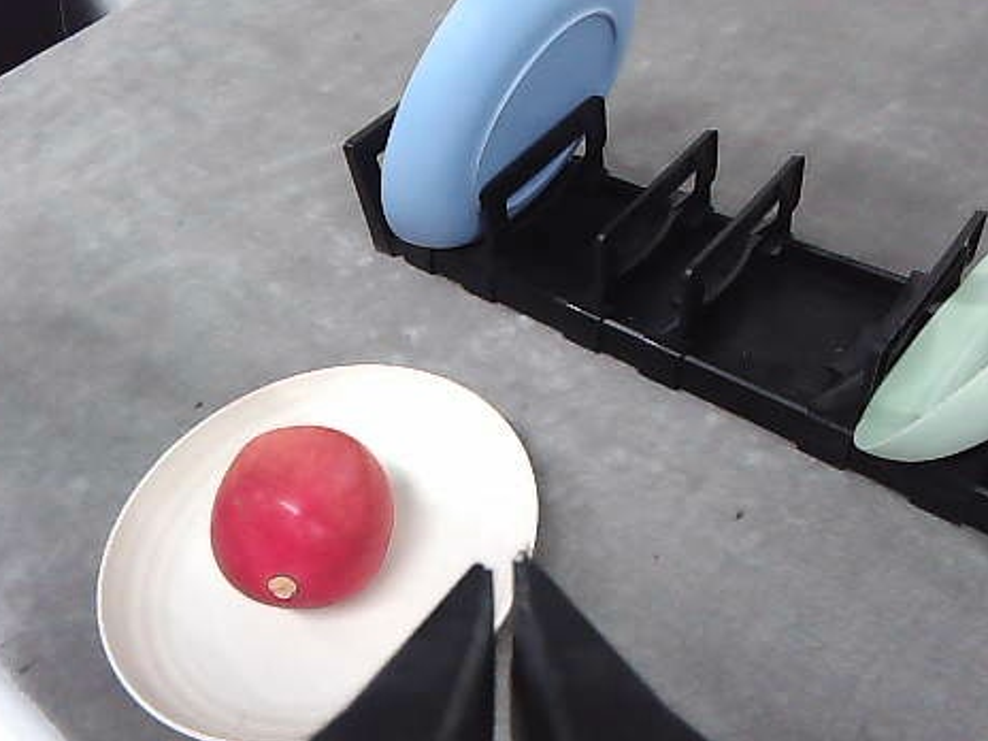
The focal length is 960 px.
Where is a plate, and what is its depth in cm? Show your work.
Pixel: (237, 671)
Opposite edges: (111, 666), (508, 425)
Size in the image = √((508 − 111)² + (666 − 425)²) = 464 px
Real size ≈ 20.4 cm
Depth = focal length × real size / size in the image = 960 × 20.4 / 464 = 42.2 cm
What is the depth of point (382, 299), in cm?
58.1
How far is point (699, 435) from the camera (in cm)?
47.4
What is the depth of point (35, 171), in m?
0.740
